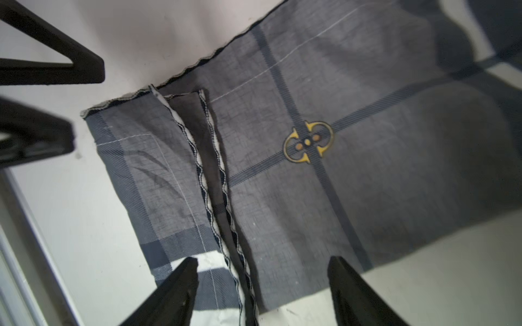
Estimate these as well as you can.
<question>What's the camera depth reading for the wavy hems at [223, 174] (cm)? Round it. Return JSON.</question>
<answer>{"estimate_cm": 16}</answer>
<question>What's the lateral misalignment of the wavy hems at [223, 174] relative to the jaws (cm)? Round it. Return JSON. Use signs: + is right.</question>
<answer>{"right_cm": -3}</answer>
